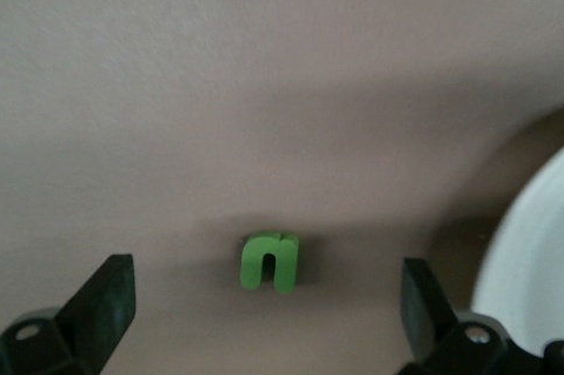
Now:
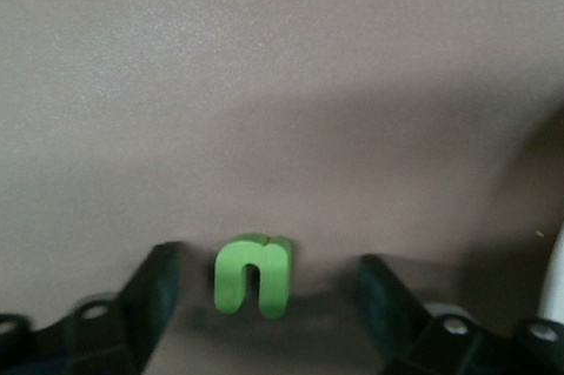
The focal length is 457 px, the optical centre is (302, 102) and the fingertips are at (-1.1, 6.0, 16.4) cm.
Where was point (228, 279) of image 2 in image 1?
[251, 264]
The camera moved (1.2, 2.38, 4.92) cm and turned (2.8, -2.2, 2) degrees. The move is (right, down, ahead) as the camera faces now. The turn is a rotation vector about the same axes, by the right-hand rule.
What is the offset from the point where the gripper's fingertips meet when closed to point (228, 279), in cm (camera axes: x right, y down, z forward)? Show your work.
In image 1: (251, 264)
Lens distortion: small
With the camera's turn undone = (251, 264) rotated by (-2.8, 2.2, -2) degrees = (274, 290)
Parallax in x = 274 - 228 = 46 px
Pixels from centre = 274 - 302 = -28 px
Depth = (focal length · move right - pixels from centre · move ahead) / parallax = (457 · 1.2 - (-28) · 4.92) / 46 = (548.4 - (-137.76)) / 46 = 686.16 / 46 = 14.9 cm
Right of the camera = (x - centre x) · depth / focal length = (228 - 302) · 14.9 / 457 = -2.4 cm
Down from the camera = (y - centre y) · depth / focal length = (279 - 102) · 14.9 / 457 = 5.8 cm
Offset = (right, down, depth) - fingertips = (-2.4, 5.8, 14.9) - (-1.1, 6.0, 16.4) = (-1.3, -0.2, -1.5) cm
Between the fingers? yes
